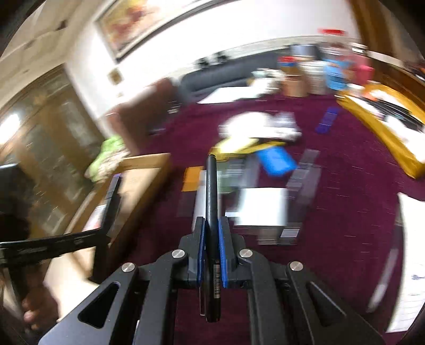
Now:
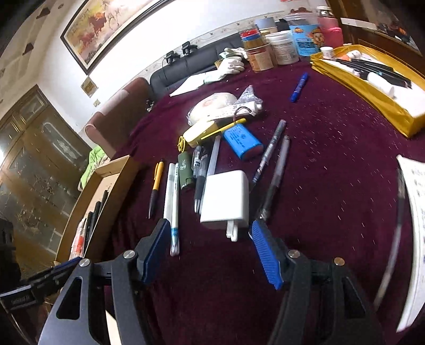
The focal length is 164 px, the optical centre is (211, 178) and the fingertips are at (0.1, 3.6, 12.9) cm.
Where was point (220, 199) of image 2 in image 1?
[258, 210]
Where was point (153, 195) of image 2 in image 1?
[182, 197]
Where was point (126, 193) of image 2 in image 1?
[155, 190]
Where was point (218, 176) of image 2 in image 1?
[257, 190]
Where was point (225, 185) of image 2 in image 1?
[263, 199]
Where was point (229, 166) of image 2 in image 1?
[260, 182]
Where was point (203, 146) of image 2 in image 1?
[235, 159]
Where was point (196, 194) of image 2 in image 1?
[230, 202]
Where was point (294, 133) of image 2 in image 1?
[320, 162]
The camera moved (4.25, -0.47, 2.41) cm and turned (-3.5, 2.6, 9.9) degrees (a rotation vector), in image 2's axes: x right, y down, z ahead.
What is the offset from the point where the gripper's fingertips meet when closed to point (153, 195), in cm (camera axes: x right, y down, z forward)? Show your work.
Match in image 1: (182, 197)
Lens distortion: too large to triangulate
Depth ≈ 24.8 cm
Right of the camera ≈ -9.3 cm
Down from the camera ≈ 2.8 cm
From the fingertips = (right, down, depth) - fingertips = (-9.3, 2.8, 24.8) - (0.1, 3.6, 12.9) = (-9.4, -0.8, 11.9) cm
Would the fingertips close on that exact spot? no
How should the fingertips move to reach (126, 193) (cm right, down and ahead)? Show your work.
Match in image 1: (155, 190)
Lens distortion: too large to triangulate
Depth ≈ 29.0 cm
Right of the camera ≈ -16.7 cm
Down from the camera ≈ 3.0 cm
From the fingertips = (right, down, depth) - fingertips = (-16.7, 3.0, 29.0) - (0.1, 3.6, 12.9) = (-16.8, -0.6, 16.1) cm
Would the fingertips close on that exact spot? no
